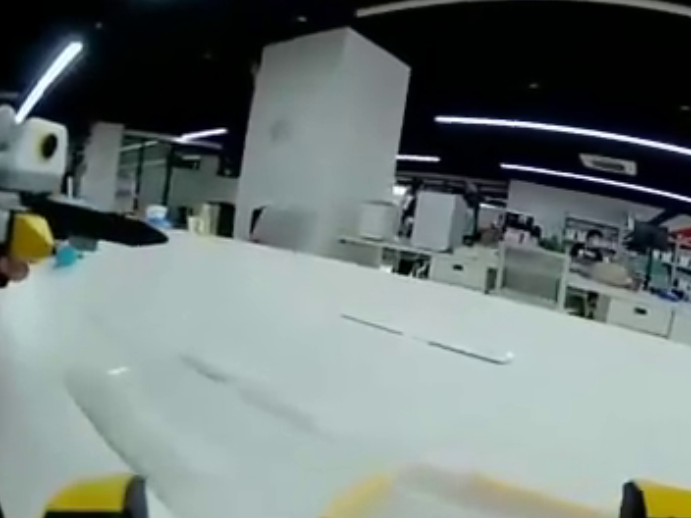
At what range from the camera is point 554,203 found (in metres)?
5.441

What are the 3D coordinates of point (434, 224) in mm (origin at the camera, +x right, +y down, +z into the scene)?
(619, -246, 2840)

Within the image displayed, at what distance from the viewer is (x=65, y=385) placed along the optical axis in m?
0.313

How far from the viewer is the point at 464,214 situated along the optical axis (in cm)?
292.9

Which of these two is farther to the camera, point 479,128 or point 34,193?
point 479,128

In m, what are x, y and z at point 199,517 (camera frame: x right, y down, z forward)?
(-0.088, 0.144, 0.193)

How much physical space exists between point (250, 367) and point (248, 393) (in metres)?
0.063

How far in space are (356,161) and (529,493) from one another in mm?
3594

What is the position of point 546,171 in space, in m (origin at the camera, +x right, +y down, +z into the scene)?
(2.974, -1.385, 5.611)

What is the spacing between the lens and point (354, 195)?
3.700 metres

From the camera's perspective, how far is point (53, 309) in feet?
1.730

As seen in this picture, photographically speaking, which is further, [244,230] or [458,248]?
[244,230]

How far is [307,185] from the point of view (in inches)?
135.65

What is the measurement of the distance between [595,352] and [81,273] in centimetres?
107.8

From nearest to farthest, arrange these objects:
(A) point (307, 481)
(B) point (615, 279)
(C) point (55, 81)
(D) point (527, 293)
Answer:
(A) point (307, 481)
(D) point (527, 293)
(B) point (615, 279)
(C) point (55, 81)

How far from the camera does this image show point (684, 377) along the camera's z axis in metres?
0.534

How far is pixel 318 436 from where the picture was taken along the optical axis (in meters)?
0.306

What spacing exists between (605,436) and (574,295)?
2.654 meters

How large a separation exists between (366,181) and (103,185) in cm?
432.5

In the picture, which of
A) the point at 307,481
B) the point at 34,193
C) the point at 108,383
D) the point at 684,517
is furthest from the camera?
the point at 108,383

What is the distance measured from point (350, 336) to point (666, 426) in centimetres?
45.1

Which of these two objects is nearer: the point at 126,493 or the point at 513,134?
the point at 126,493

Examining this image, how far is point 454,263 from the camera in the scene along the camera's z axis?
265.1 cm
